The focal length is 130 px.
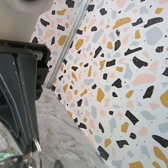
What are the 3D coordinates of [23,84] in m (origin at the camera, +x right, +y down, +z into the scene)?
(-0.050, 0.000, 0.104)

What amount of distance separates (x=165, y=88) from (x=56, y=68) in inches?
22.91

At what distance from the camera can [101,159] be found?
0.614 m

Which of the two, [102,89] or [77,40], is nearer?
[102,89]

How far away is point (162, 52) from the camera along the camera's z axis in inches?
22.82

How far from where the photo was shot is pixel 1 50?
0.105 m

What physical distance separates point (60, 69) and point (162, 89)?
1.824 feet

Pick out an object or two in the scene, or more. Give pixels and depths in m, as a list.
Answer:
- green-tagged key (8, 150): 0.354 m

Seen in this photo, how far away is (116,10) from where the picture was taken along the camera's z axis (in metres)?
0.718

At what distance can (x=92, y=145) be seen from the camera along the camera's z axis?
675 mm

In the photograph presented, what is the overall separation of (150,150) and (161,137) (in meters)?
0.056

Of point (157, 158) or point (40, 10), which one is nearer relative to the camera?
point (40, 10)

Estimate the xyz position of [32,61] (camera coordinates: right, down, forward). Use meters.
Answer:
(-0.049, -0.021, 0.122)

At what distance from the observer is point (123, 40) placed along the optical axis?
67.4 cm

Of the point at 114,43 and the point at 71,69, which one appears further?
the point at 71,69

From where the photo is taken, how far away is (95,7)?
804 millimetres

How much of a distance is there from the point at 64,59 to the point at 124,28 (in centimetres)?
38.5

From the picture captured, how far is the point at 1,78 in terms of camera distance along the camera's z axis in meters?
0.093
